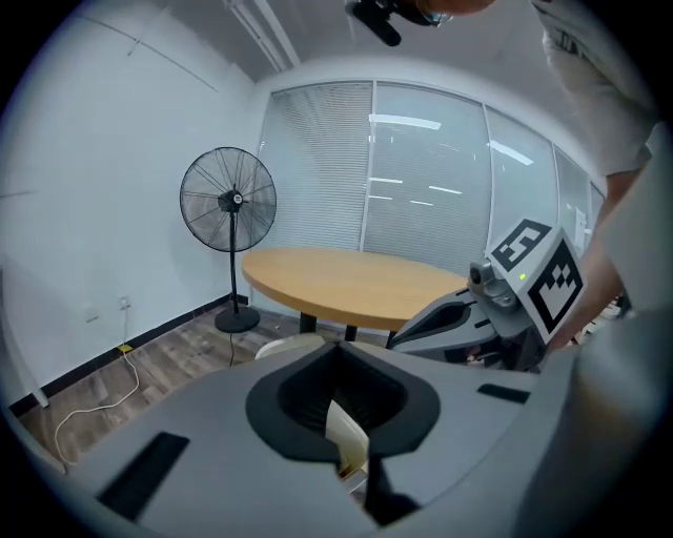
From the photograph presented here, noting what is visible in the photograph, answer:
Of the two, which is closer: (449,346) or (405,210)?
(449,346)

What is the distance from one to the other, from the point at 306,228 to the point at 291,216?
0.608ft

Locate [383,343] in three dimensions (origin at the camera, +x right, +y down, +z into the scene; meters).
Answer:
(0.413, 0.667, 1.315)

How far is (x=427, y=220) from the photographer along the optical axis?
1.217 m

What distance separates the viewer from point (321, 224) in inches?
54.57

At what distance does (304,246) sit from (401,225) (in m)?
0.881

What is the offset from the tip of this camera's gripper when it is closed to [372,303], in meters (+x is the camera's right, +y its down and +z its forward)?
(0.065, 0.017, 0.206)

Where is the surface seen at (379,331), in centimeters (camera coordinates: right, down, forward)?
(39.9, 60.0, 142.6)

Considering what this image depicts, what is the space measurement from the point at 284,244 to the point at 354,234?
68.1cm

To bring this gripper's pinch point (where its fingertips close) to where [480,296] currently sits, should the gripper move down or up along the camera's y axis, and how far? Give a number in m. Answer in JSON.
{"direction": "up", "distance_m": 0.024}

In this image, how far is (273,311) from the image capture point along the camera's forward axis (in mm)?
1643

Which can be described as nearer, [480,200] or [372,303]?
[372,303]

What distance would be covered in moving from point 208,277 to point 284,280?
1.559m

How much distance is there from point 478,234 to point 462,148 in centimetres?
81.1

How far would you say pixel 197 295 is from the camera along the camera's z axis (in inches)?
49.47

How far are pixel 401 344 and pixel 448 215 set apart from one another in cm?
146.7

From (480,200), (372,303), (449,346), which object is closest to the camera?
(449,346)

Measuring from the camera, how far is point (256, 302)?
5.471 feet

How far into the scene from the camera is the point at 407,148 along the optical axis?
111.9cm

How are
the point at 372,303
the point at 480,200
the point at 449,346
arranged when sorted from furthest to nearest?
the point at 480,200 > the point at 372,303 > the point at 449,346

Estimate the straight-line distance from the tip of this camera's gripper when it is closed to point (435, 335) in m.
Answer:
0.083

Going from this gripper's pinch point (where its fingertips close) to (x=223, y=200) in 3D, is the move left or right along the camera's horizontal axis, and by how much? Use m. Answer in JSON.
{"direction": "left", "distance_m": 0.885}

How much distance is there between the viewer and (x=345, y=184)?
128.0 centimetres

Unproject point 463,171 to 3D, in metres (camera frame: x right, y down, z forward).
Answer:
(1.122, -0.863, 1.064)

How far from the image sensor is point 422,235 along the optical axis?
1.250m

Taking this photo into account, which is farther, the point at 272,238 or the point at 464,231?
the point at 272,238

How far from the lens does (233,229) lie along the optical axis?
46.05 inches
